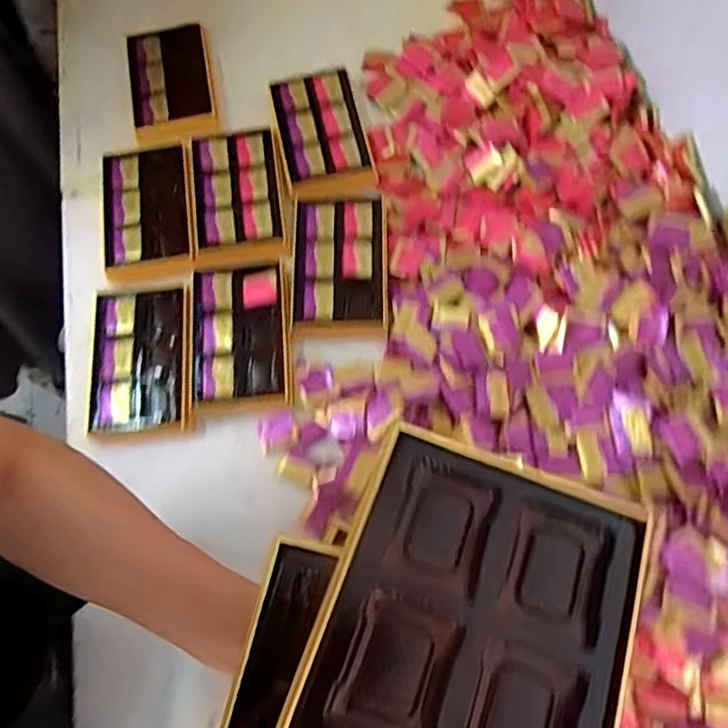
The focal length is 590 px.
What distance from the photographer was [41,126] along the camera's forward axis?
0.997m

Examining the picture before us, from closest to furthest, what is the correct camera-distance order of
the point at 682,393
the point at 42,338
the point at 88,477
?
the point at 88,477, the point at 682,393, the point at 42,338

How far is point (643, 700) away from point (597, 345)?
31.3cm

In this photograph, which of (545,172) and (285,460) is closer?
(285,460)

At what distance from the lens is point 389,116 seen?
77.6cm

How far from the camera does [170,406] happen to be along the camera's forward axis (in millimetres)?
628

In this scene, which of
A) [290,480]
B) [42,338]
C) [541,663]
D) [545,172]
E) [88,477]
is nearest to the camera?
[541,663]

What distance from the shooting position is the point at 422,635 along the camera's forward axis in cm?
20.5

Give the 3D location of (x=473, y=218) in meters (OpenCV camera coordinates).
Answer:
(0.126, -0.168, 0.681)

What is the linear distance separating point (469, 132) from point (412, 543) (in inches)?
24.70

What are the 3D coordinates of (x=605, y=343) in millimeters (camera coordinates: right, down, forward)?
(238, -20, 583)

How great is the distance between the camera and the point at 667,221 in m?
0.592

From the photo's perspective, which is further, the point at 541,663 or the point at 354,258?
the point at 354,258

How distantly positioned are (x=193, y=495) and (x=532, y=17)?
73.2cm

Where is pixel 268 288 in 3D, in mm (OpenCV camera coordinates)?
(-106, -84, 656)

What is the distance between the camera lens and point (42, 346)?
1.078m

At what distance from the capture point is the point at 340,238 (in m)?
0.668

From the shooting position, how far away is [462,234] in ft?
2.246

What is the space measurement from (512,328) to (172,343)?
0.365 m

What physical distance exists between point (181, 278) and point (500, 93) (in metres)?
0.453

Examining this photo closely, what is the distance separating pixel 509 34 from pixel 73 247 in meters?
0.627

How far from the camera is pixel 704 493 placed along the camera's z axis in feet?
1.685

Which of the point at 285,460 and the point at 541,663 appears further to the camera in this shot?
the point at 285,460
